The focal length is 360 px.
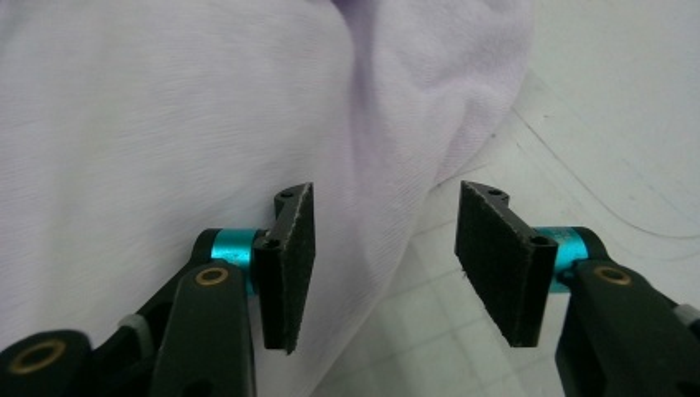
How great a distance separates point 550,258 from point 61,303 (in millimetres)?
130

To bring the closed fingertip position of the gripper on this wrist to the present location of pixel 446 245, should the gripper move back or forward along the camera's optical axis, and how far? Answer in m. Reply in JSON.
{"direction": "forward", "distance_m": 0.033}

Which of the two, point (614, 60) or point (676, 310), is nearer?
point (676, 310)

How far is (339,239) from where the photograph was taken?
0.128 metres

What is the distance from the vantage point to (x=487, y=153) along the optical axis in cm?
16.8

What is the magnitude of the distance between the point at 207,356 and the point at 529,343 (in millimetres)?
64

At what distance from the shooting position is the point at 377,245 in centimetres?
12.6

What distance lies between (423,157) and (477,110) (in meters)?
0.050

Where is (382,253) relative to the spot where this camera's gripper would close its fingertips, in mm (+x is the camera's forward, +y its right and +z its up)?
(12, 2, -13)

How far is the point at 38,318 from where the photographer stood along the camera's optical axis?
0.105m

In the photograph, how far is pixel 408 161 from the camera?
138mm

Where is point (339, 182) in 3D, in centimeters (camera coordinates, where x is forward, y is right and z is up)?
(13.8, -0.4, 0.6)

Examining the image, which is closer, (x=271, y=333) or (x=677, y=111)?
(x=271, y=333)

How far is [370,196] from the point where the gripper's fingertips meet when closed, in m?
0.025

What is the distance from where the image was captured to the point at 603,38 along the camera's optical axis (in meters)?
0.203

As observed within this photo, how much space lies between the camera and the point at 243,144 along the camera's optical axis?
0.429 feet

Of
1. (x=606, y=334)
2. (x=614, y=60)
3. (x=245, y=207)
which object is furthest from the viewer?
(x=614, y=60)

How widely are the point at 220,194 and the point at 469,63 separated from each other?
130 millimetres

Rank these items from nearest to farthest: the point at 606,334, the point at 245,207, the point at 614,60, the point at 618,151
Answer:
1. the point at 606,334
2. the point at 245,207
3. the point at 618,151
4. the point at 614,60

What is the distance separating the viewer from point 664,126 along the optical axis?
0.168 meters

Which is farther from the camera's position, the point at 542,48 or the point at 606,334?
the point at 542,48

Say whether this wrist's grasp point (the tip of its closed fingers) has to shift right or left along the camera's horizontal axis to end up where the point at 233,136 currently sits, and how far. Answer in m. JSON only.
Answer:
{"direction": "left", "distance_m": 0.051}

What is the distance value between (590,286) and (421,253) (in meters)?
0.078

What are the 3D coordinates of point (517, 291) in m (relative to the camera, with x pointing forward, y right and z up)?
(0.074, 0.035, -0.020)

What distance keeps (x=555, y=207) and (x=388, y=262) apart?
0.079 meters

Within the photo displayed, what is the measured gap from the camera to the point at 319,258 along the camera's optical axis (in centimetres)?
12.3

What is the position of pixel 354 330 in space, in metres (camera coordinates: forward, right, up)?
(0.125, 0.002, -0.046)
